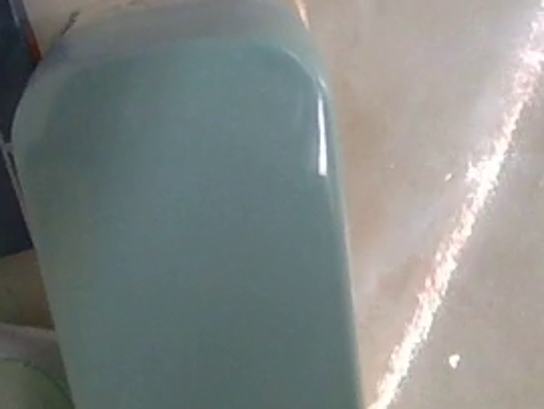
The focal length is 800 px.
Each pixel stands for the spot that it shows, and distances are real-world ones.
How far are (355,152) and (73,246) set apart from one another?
2.48 inches

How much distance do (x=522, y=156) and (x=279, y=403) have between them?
6.9 centimetres

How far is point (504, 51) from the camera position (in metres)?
0.14

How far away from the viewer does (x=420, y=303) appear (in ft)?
0.50

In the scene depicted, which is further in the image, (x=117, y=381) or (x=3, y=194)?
(x=3, y=194)

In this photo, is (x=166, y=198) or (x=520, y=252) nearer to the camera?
(x=166, y=198)

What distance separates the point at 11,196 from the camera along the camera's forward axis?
0.452 feet

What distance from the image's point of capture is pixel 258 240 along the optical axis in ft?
0.32

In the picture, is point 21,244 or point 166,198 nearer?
point 166,198

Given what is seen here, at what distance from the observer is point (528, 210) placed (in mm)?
149

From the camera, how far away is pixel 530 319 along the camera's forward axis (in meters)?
0.15

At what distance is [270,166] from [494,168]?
0.06 meters

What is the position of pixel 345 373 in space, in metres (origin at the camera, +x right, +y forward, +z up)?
(0.009, 0.102, -0.021)

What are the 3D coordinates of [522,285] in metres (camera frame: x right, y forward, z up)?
(0.045, 0.152, -0.015)

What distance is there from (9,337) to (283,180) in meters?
0.07

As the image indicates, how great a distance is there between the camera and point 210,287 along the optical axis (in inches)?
3.90

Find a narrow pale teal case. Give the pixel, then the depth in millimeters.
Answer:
(184,319), 100 millimeters

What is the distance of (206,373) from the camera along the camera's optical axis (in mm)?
102
